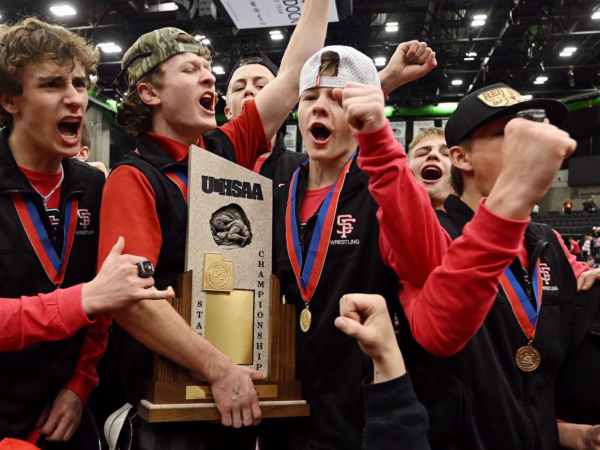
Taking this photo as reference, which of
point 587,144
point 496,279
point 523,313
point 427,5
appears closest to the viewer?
point 496,279

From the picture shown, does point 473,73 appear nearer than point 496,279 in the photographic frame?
No

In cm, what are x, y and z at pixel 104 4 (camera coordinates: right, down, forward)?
(-504, -554, 1480)

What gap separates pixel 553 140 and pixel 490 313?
527mm

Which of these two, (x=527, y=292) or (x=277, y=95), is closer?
(x=527, y=292)

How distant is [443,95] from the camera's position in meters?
24.4

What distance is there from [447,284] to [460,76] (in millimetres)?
22306

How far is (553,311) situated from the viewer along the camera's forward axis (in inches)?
63.1

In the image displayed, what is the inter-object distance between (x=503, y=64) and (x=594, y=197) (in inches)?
299

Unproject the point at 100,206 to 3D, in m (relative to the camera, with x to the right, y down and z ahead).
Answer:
(-0.61, -0.05, 1.70)

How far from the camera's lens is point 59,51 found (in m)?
1.69

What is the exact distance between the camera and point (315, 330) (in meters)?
1.64

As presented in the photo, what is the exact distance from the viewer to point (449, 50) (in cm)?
1968

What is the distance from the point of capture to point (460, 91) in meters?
23.7

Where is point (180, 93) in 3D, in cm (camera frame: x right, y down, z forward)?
(-40, -42, 190)

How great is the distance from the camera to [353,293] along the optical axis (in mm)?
1507

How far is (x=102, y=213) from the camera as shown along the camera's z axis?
62.5 inches

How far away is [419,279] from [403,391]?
49 centimetres

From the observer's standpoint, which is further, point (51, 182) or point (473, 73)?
point (473, 73)

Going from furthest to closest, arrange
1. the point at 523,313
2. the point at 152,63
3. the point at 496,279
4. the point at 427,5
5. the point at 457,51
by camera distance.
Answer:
1. the point at 457,51
2. the point at 427,5
3. the point at 152,63
4. the point at 523,313
5. the point at 496,279

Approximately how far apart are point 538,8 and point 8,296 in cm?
1762

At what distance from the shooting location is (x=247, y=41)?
16.9 m

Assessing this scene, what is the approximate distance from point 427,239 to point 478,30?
18.2 m
